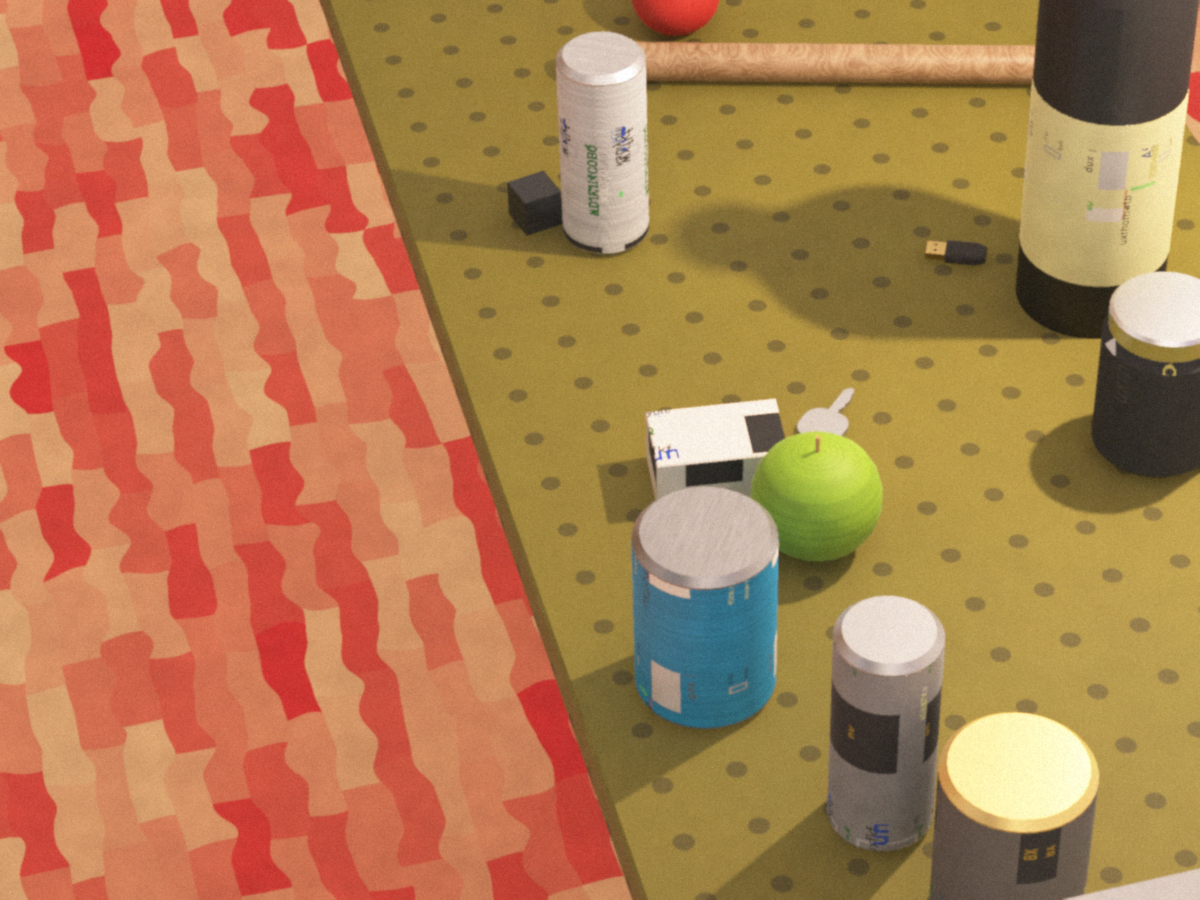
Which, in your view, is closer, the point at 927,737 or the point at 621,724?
the point at 927,737

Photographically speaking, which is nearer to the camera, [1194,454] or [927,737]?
[927,737]

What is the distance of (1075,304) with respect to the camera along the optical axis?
1811 millimetres

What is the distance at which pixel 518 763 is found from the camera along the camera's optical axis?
8.839 ft

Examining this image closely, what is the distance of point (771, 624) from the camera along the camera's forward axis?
1576 mm

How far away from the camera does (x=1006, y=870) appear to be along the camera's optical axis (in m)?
1.43

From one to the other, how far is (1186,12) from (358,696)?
4.206 feet

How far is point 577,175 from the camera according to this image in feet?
6.09

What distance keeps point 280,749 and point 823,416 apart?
1.06 meters

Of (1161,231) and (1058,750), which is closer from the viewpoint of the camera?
(1058,750)

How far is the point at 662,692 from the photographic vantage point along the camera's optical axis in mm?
1590

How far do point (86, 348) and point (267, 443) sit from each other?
0.807 feet

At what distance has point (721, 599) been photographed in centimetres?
153.5

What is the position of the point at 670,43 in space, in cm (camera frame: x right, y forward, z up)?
(4.6, 202.0, 26.6)

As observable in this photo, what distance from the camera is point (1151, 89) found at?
5.606 ft

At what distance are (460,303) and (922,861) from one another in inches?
19.92

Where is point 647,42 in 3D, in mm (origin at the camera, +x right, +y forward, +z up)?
(31, 2024, 267)
